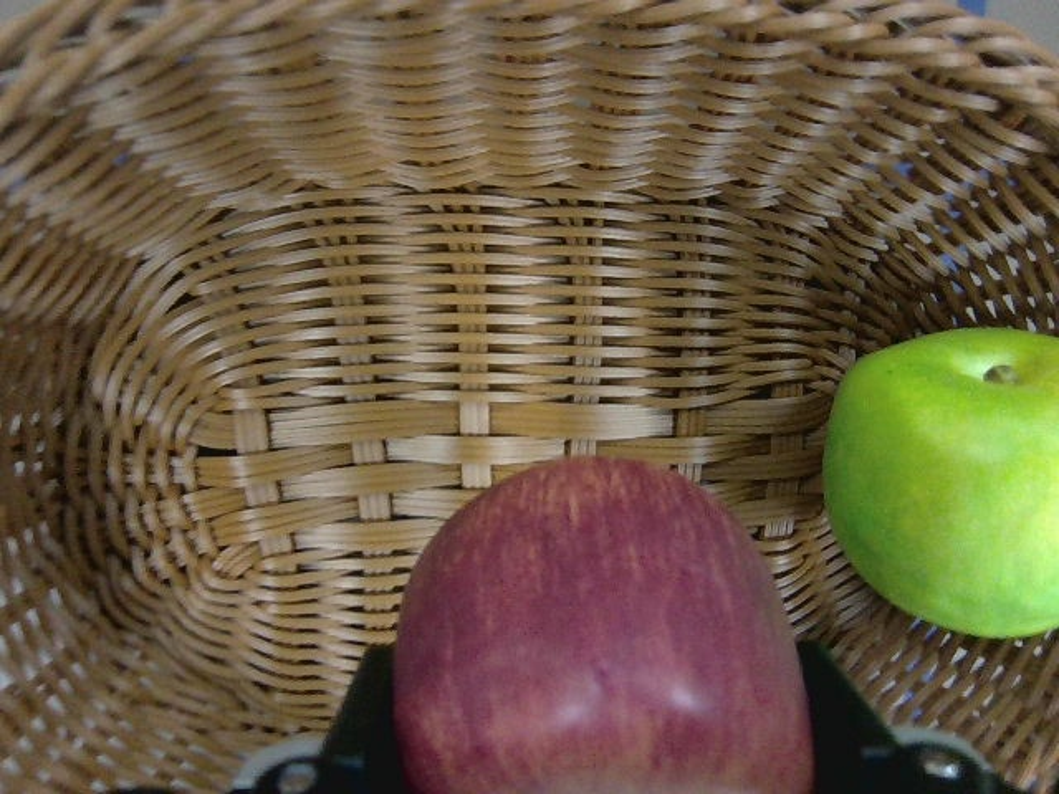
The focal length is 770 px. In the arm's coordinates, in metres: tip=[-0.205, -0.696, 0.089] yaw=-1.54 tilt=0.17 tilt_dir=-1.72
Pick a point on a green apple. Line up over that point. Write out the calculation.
Green apple: at (943, 429)
Where the gripper would land: (532, 558)
Offset right in the picture ≈ 0.091 m
Offset up in the picture ≈ 0.046 m
Picture right, in the arm's axes = (cos(yaw), sin(yaw)) = (cos(-1.54), sin(-1.54)) = (0.031, -1.000)
Picture up, in the arm's axes = (-sin(yaw), cos(yaw)) = (1.000, 0.031)
Move = offset right × picture right + offset up × picture up = 0.091 × (0.031, -1.000) + 0.046 × (1.000, 0.031) = (0.049, -0.090) m
Goal = tip + move = (-0.205, -0.696) + (0.049, -0.090) = (-0.156, -0.786) m
Distance to move = √(0.049² + (-0.090)²) = 0.102 m
Lined up before moving (within 0.02 m)? 0.102 ≥ 0.02, so no
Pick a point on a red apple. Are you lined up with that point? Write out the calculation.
Red apple: at (598, 640)
Where the gripper would land: (532, 558)
Offset right in the picture ≈ -0.008 m (measured parallel to the ground, though from here the point appears right of the landing spot)
Offset up in the picture ≈ 0.027 m (measured parallel to the ground, though from here the point appears below the landing spot)
Picture right, in the arm's axes = (cos(yaw), sin(yaw)) = (cos(-1.54), sin(-1.54)) = (0.031, -1.000)
Picture up, in the arm's axes = (-sin(yaw), cos(yaw)) = (1.000, 0.031)
Move = offset right × picture right + offset up × picture up = -0.008 × (0.031, -1.000) + 0.027 × (1.000, 0.031) = (0.027, 0.009) m
Goal = tip + move = (-0.205, -0.696) + (0.027, 0.009) = (-0.178, -0.687) m
Distance to move = √(0.027² + 0.009²) = 0.028 m
Lined up (within 0.02 m)? 0.028 ≥ 0.02, so no
